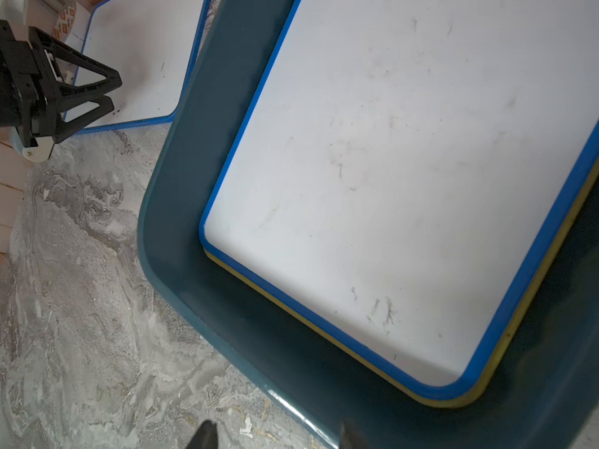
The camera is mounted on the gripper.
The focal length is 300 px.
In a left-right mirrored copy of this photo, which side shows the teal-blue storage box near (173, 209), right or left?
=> Right
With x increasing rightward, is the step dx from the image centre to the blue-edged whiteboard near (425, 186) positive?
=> Yes
